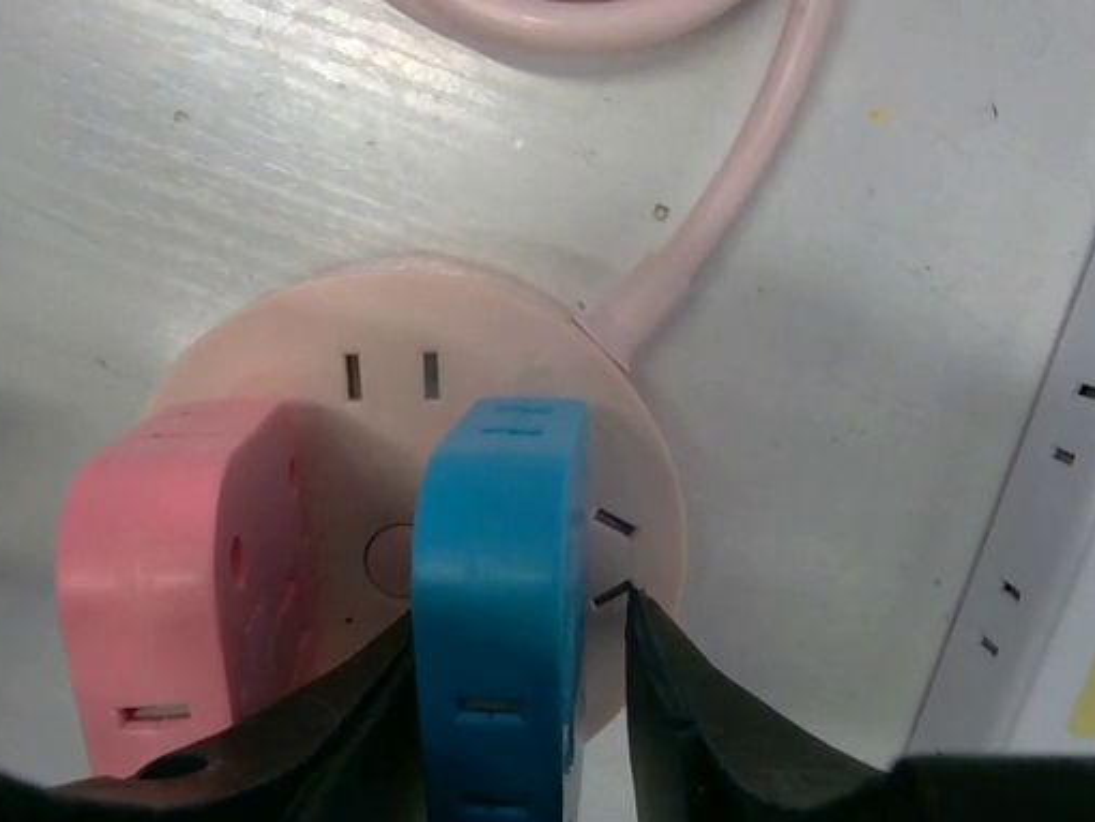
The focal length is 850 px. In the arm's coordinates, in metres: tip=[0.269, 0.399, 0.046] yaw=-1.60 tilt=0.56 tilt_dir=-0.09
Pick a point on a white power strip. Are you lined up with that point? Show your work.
White power strip: pixel (1093, 632)
Going straight down, the gripper lands at: (539, 615)
Offset right in the image ≈ 0.105 m
Offset up in the image ≈ -0.008 m
Image right, in the arm's axes = (cos(yaw), sin(yaw)) = (cos(-1.60), sin(-1.60)) = (-0.029, -1.000)
Image up, in the arm's axes = (-sin(yaw), cos(yaw)) = (1.000, -0.029)
Move = offset right * image right + offset up * image up = 0.105 * (-0.029, -1.000) + (-0.008) * (1.000, -0.029) = (-0.011, -0.105) m
Goal = tip + move = (0.269, 0.399) + (-0.011, -0.105) = (0.258, 0.294) m
Distance to move = sqrt((-0.011)^2 + (-0.105)^2) = 0.106 m
Lined up (within 0.02 m)? 0.106 >= 0.02, so no
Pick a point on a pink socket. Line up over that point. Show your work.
Pink socket: pixel (187, 563)
Going straight down, the gripper lands at: (539, 615)
Offset right in the image ≈ -0.036 m
Offset up in the image ≈ 0.031 m
Image right, in the arm's axes = (cos(yaw), sin(yaw)) = (cos(-1.60), sin(-1.60)) = (-0.029, -1.000)
Image up, in the arm's axes = (-sin(yaw), cos(yaw)) = (1.000, -0.029)
Move = offset right * image right + offset up * image up = -0.036 * (-0.029, -1.000) + 0.031 * (1.000, -0.029) = (0.032, 0.035) m
Goal = tip + move = (0.269, 0.399) + (0.032, 0.035) = (0.301, 0.434) m
Distance to move = sqrt(0.032^2 + 0.035^2) = 0.047 m
Lined up to begin with (within 0.02 m)? 0.047 >= 0.02, so no
